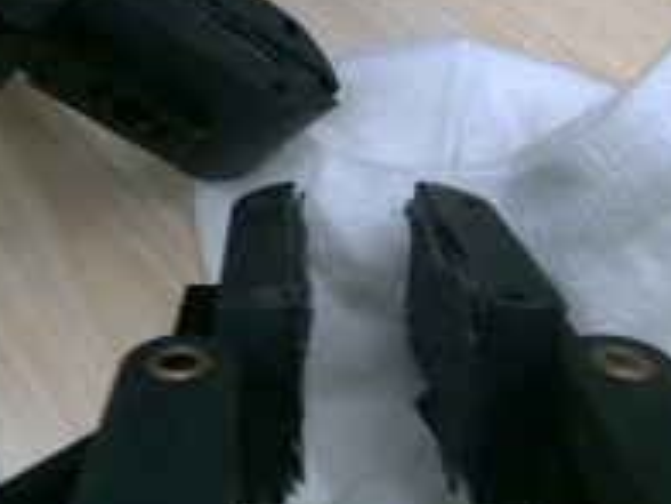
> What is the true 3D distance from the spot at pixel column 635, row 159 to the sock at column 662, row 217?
~0.8 cm
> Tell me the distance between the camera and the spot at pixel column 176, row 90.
~10.2 cm
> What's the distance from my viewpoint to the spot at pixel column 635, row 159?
~9.7 cm
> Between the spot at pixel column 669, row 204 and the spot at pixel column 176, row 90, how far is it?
~6.7 cm
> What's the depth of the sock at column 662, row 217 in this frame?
~9.8 cm
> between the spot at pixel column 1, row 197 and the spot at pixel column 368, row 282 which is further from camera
the spot at pixel column 1, row 197
